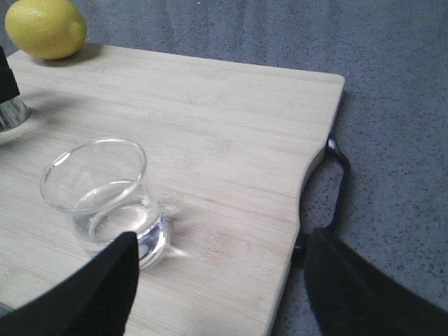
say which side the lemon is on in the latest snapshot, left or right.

Left

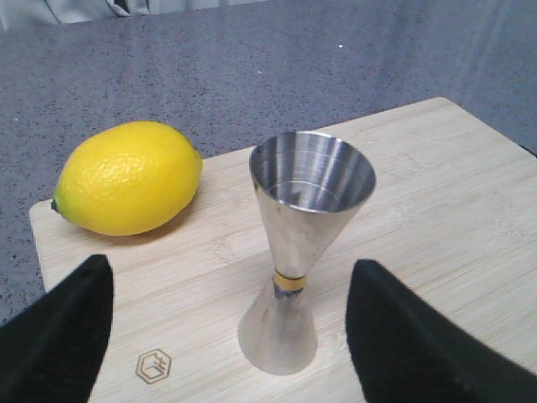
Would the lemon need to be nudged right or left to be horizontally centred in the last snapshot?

Right

